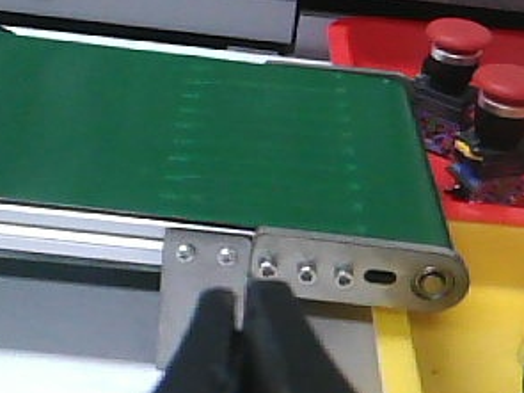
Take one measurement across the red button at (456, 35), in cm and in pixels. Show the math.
Real span ≈ 3.4 cm
Endpoints: (427, 28), (488, 43)
Apparent span = √((488 − 427)² + (43 − 28)²) = 63 px
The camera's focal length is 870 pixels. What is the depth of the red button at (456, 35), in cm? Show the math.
Depth = focal length × real span / apparent span = 870 × 3.4 / 63 = 47.0 cm
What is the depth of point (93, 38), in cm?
63.6
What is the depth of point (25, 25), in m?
0.65
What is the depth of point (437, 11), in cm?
62.2
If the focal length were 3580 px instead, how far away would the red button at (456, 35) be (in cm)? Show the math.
Depth = focal length × real span / apparent span = 3580 × 3.4 / 63 = 193.2 cm
